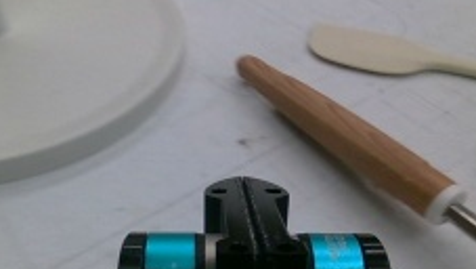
How wide do my fingers need to spread to hold the wooden handle at pixel <374, 156>?
Answer:
It measures about 1.8 cm.
Compare the depth of the spatula at pixel <374, 53> and the wooden handle at pixel <374, 156>; which is closer to the camera?
Answer:
Closer: the wooden handle
Please estimate how far the spatula at pixel <374, 53> lies from the wooden handle at pixel <374, 156>.
Answer:
They're about 10.5 cm apart.
